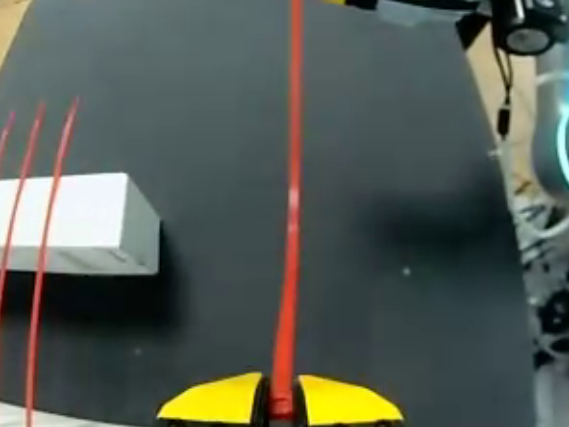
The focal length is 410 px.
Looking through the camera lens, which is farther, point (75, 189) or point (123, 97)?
point (123, 97)

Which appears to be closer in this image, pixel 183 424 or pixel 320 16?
pixel 183 424

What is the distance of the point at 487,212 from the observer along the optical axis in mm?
427

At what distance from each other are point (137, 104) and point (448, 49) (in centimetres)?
42.6

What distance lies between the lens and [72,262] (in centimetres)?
33.7

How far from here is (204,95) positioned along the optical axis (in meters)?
0.468

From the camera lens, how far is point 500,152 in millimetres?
459

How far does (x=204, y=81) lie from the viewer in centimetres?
47.5

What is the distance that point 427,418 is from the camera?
1.153ft

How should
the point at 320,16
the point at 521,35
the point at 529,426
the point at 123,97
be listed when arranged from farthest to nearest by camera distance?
1. the point at 320,16
2. the point at 123,97
3. the point at 529,426
4. the point at 521,35

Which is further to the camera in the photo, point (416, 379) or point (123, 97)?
point (123, 97)

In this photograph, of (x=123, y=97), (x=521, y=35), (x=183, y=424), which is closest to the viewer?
(x=183, y=424)

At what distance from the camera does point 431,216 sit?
16.68 inches

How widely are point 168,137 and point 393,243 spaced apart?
0.274m

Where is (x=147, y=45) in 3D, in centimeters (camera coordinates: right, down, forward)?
(-18.6, -22.6, 49.5)

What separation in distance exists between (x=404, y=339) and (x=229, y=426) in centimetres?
33.8

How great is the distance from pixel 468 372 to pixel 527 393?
85mm

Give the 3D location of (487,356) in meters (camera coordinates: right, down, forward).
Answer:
(0.213, 0.152, 0.373)

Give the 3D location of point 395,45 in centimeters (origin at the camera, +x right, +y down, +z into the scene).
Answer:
(15.0, -22.8, 50.6)

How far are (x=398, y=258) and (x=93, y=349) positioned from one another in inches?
12.87

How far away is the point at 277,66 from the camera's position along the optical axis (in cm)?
48.5

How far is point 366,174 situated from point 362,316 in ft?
0.504

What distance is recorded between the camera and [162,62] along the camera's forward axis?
485 mm
